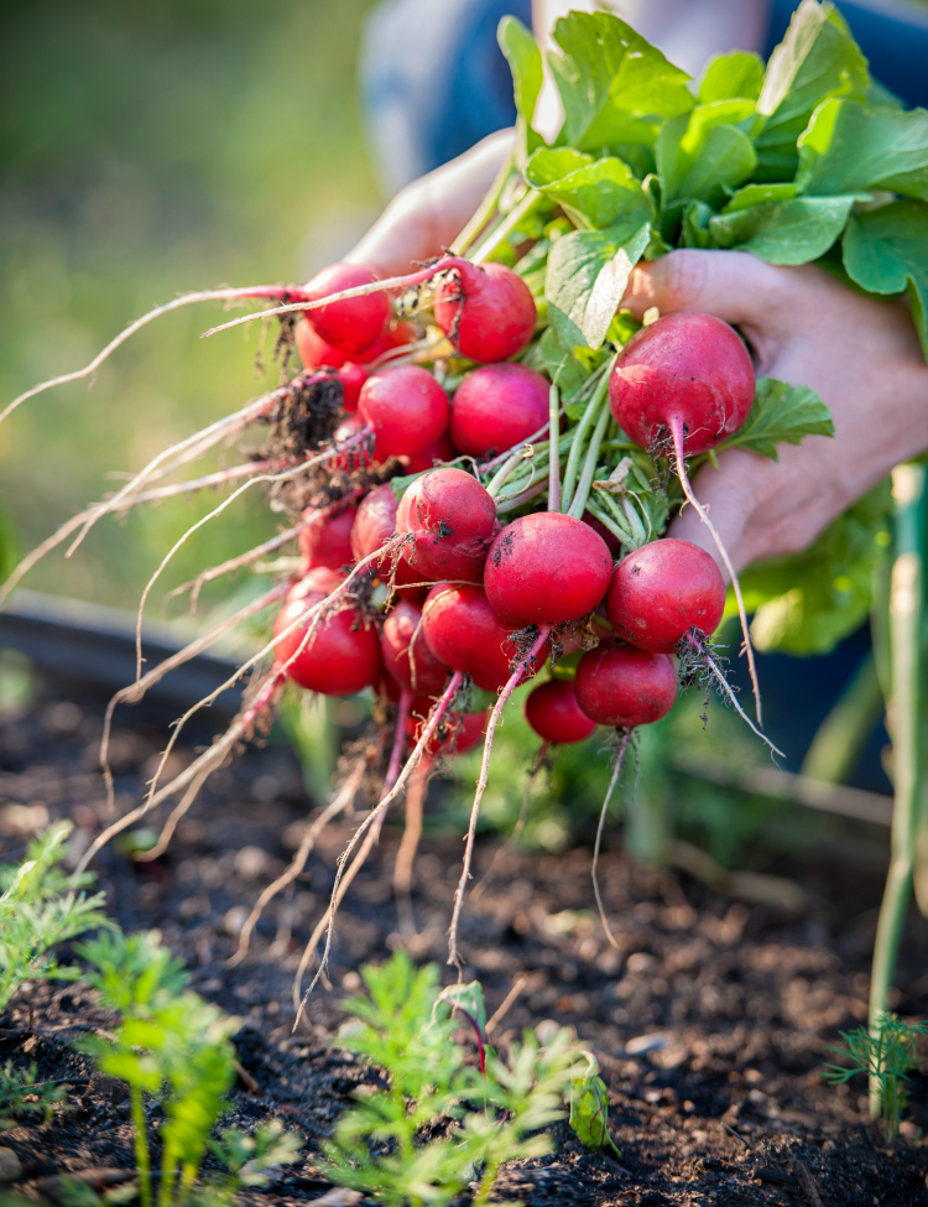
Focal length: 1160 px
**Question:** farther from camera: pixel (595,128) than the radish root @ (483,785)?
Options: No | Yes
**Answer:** Yes

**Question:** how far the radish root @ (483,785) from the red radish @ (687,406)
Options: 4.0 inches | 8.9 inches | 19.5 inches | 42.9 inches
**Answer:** 4.0 inches

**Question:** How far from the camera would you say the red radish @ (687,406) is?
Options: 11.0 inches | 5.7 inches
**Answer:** 11.0 inches

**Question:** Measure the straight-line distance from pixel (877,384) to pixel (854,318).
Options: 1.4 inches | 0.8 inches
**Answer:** 0.8 inches

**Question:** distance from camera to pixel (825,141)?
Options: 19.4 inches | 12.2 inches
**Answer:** 12.2 inches

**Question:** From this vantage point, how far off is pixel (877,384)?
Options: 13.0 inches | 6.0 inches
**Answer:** 13.0 inches

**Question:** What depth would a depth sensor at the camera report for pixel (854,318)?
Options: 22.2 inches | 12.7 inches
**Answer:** 12.7 inches

